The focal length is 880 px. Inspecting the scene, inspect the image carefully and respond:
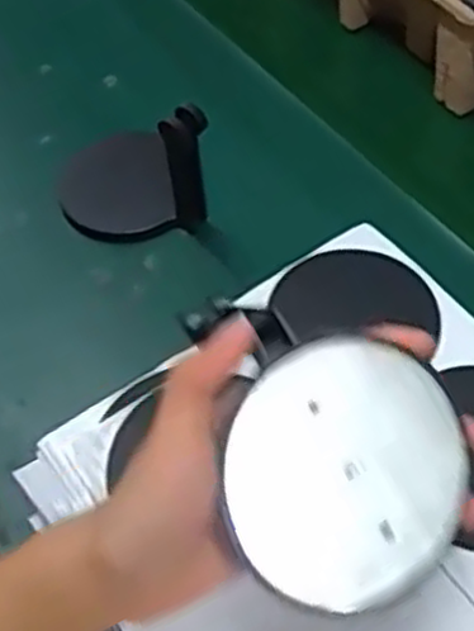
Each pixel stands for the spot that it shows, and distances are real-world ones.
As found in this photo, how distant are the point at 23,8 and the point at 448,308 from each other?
1.660 feet

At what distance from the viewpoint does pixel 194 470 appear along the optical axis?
0.319 metres

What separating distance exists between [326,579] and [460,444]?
0.232ft

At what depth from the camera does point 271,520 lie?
341mm

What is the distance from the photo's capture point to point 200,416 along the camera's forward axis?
0.322 metres

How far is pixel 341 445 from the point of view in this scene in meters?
0.342

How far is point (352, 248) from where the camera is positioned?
1.688 ft

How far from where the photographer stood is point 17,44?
75.7 centimetres

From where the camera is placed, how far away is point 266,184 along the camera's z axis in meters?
0.670

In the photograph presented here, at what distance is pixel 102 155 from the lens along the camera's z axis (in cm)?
66.3

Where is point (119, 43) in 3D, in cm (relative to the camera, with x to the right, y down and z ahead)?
(-9.9, -22.9, 73.4)

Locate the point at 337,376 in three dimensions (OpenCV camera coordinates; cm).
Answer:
(3.8, 2.3, 33.7)

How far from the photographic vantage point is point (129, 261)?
2.034 ft

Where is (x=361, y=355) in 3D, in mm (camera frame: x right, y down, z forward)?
(48, 15, 337)

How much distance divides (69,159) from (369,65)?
11.05 inches

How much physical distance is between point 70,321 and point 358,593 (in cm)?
32.1
